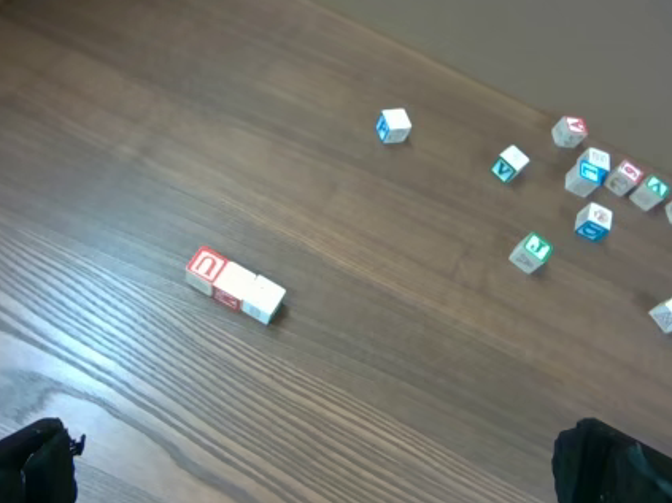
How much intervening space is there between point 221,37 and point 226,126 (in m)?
0.15

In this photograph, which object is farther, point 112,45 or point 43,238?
point 112,45

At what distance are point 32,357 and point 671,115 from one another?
78.3 centimetres

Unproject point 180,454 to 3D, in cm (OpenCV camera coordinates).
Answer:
(-13.1, 17.1, 42.6)

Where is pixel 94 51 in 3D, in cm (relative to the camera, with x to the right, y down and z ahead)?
(-28.7, -23.8, 60.7)

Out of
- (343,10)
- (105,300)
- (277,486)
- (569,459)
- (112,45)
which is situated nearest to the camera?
(569,459)

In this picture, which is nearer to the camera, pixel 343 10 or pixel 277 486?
pixel 277 486

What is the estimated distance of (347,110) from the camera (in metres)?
0.66

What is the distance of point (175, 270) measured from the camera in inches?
19.76

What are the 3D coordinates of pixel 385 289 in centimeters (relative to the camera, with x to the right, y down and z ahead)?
(5.1, 4.0, 54.6)

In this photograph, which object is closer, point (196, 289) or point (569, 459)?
point (569, 459)

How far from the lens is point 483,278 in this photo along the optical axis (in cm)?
58.1

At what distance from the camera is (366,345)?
0.51m

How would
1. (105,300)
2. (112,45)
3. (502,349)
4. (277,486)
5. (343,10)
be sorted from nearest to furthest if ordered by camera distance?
1. (277,486)
2. (105,300)
3. (502,349)
4. (112,45)
5. (343,10)

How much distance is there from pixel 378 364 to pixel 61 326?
0.30 meters

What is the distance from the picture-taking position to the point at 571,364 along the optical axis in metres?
0.56

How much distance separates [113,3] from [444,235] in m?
0.51

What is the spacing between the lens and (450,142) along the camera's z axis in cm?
67.0

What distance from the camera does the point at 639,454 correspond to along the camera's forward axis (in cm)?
7.6

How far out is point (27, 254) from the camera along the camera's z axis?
1.558 feet

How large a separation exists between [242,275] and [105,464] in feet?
0.64

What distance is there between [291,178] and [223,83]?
157 mm

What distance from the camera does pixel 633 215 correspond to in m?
0.69
